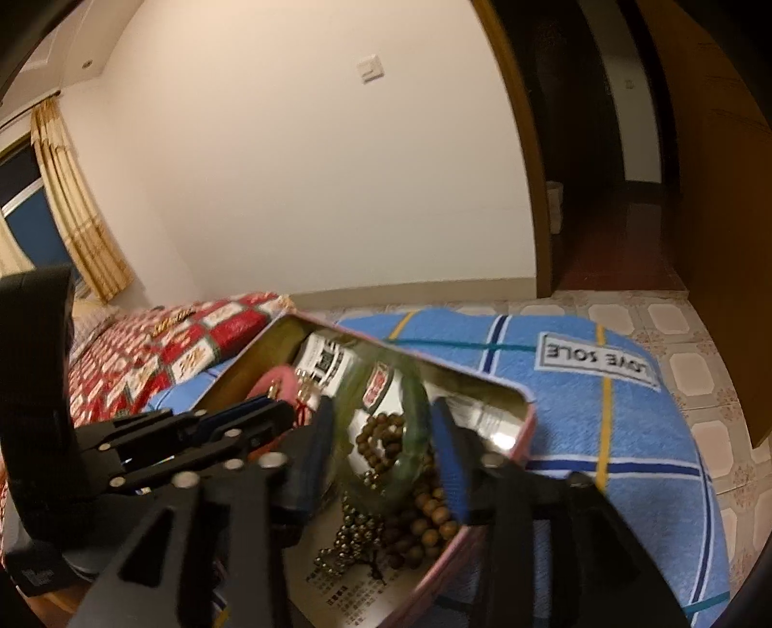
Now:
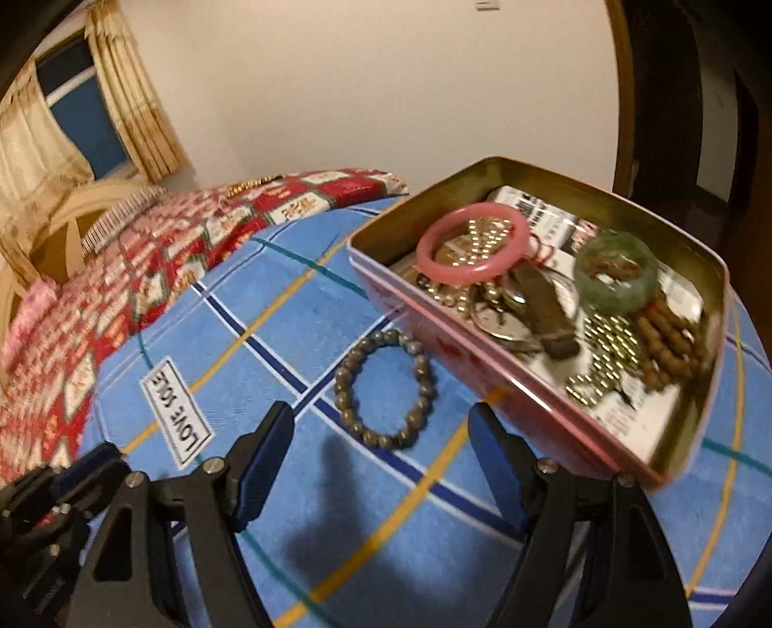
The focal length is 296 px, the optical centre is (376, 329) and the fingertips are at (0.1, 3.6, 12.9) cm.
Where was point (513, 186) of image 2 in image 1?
[317, 334]
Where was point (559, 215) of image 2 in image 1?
[355, 360]
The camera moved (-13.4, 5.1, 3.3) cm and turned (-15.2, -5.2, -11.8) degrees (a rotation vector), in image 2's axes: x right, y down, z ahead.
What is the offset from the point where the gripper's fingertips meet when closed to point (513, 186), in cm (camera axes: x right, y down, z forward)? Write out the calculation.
Match in image 1: (317, 334)
Lens distortion: too large to triangulate
Depth ≈ 20.5 cm
Right of the camera ≈ 11.3 cm
Down from the camera ≈ -11.8 cm
From the fingertips = (right, down, depth) − fingertips = (11.3, -11.8, 20.5) − (0.1, 3.6, 12.9) = (11.2, -15.4, 7.6) cm
Between the fingers? no
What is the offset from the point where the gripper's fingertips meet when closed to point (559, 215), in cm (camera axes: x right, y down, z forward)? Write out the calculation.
Match in image 1: (355, 360)
Lens distortion: too large to triangulate
Depth ≈ 18.2 cm
Right of the camera ≈ 14.0 cm
Down from the camera ≈ -8.7 cm
From the fingertips = (right, down, depth) − fingertips = (14.0, -8.7, 18.2) − (0.1, 3.6, 12.9) = (13.9, -12.3, 5.3) cm
Between the fingers? no
